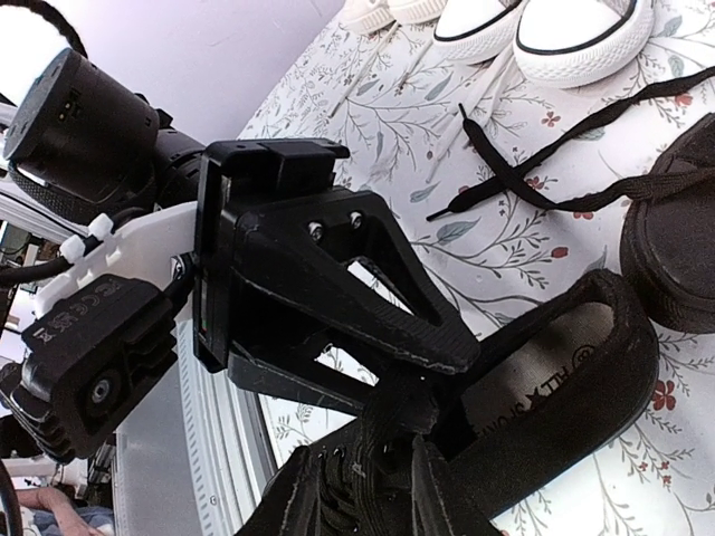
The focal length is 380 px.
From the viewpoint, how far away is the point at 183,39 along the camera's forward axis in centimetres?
53.9

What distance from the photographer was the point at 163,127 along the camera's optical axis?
0.609ft

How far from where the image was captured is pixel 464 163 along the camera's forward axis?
0.249 m

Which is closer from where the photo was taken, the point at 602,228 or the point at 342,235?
the point at 342,235

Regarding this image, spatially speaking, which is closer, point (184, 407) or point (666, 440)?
point (666, 440)

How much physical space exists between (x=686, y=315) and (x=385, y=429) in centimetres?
11.2

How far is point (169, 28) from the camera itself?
0.516m

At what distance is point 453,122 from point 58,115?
25.1cm

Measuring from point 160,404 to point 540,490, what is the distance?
52.4cm

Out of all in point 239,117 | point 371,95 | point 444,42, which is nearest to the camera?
point 444,42

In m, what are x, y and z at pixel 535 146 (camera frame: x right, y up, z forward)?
(0.109, 0.074, 0.212)

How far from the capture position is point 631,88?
17.2 cm

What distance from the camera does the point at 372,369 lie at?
6.05 inches

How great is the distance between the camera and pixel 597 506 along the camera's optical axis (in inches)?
4.83

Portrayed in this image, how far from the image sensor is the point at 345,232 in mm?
140

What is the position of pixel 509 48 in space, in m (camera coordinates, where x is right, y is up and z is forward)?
(0.111, 0.161, 0.235)

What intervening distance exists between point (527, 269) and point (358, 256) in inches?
4.01

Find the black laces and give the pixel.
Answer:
[513,182]
